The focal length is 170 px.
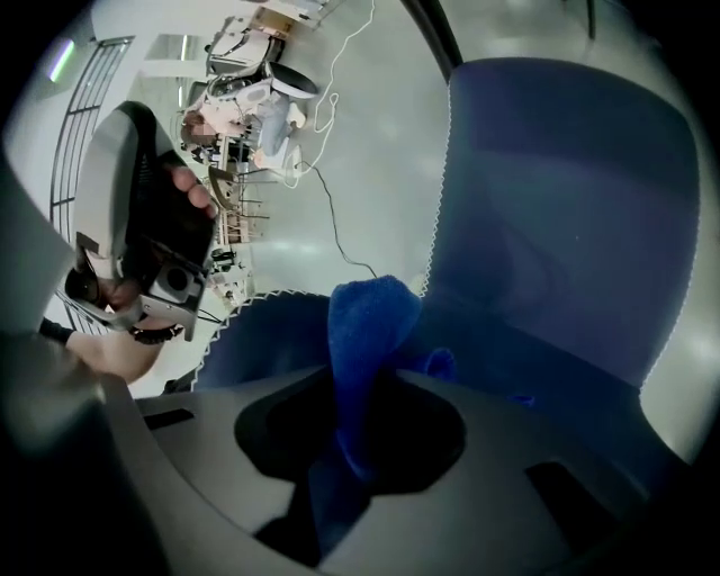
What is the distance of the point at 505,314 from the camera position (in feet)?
0.572

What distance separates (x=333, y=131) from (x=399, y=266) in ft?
3.134

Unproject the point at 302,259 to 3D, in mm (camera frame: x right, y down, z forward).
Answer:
(-477, -215, 1389)

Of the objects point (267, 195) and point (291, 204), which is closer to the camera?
point (291, 204)

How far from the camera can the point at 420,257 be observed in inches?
27.79

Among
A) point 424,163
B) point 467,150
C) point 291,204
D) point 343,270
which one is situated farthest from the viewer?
point 291,204

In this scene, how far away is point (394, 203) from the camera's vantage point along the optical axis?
0.730 meters

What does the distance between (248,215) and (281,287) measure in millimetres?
1550

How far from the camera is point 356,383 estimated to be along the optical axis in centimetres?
8.4

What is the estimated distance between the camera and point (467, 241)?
0.196 metres

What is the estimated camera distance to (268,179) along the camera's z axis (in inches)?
63.50

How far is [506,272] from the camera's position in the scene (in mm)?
169

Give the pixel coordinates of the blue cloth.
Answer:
[367,326]

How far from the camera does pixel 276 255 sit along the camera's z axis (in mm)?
1787

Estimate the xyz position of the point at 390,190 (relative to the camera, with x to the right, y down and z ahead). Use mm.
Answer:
(150, -436, 724)

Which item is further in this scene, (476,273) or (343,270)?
(343,270)

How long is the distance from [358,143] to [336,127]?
0.838 ft

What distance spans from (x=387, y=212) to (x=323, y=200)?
1.704ft
